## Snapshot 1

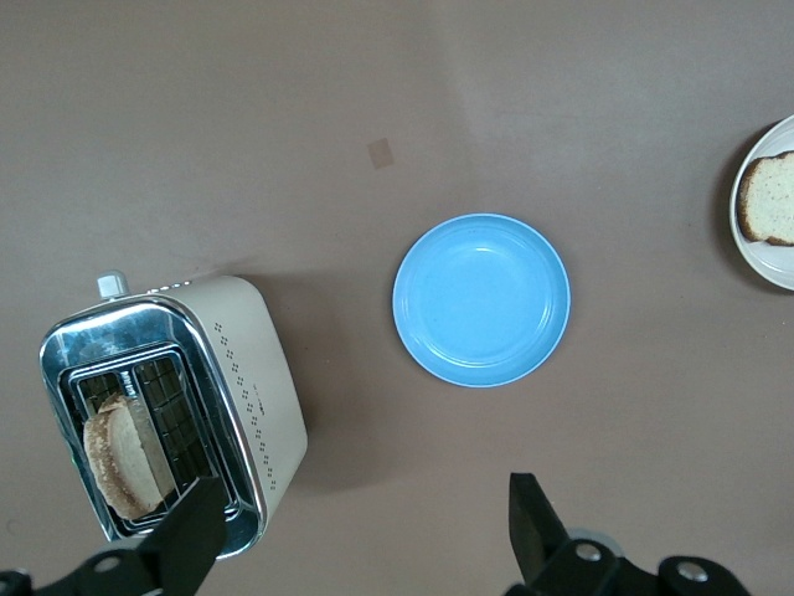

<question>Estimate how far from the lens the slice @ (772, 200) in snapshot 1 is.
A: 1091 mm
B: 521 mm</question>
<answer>B</answer>
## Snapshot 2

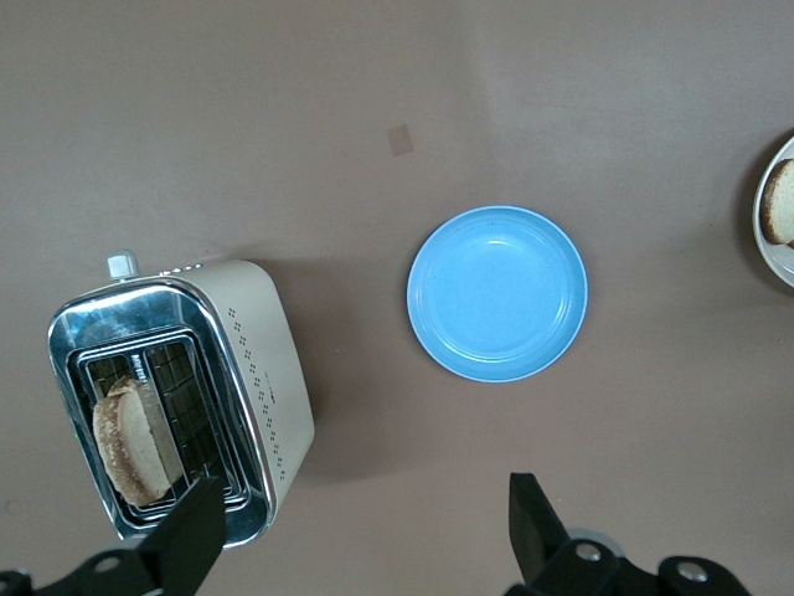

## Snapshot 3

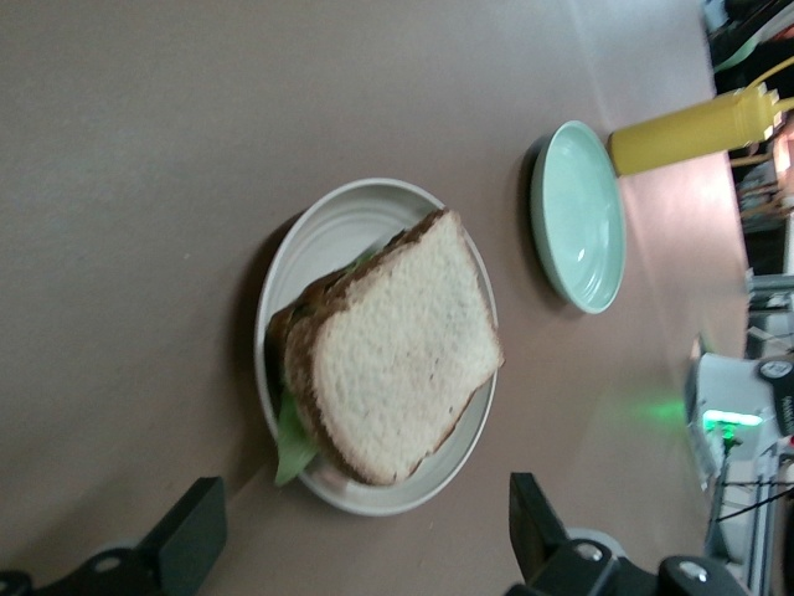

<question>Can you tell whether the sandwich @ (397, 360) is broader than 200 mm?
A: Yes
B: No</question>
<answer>B</answer>
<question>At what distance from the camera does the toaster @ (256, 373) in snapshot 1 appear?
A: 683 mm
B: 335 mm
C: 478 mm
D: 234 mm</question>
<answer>C</answer>
